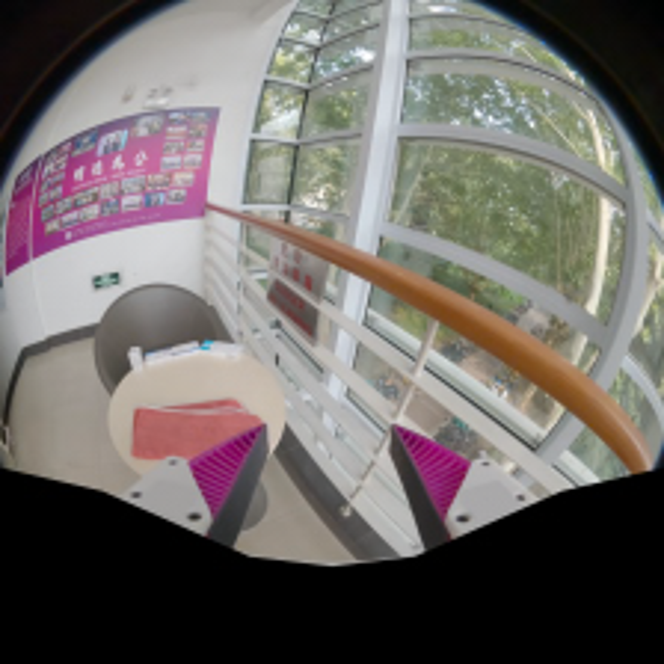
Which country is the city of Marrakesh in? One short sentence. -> Marrakesh is in Morocco.
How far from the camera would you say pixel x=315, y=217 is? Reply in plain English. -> About 2453 millimeters from the camera.
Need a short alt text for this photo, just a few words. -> Gripper near small table beside windowed railing
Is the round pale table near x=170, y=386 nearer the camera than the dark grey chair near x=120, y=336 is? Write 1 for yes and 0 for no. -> 1
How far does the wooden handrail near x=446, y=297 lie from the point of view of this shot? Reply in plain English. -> It's about 427 millimeters away.
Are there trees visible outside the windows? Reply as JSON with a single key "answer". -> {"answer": "yes"}
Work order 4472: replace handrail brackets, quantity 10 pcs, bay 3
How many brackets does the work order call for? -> The work order calls for 10 pcs of handrail brackets.
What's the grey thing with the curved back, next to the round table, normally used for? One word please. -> Sitting
